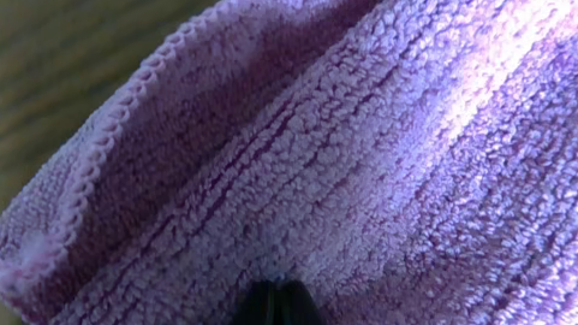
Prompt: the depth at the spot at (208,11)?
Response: 88 mm.

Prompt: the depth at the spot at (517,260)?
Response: 102 mm.

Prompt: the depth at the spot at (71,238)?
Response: 86 mm.

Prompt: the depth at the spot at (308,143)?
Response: 93 mm.

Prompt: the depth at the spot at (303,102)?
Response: 93 mm.

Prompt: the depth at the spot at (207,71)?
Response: 90 mm.

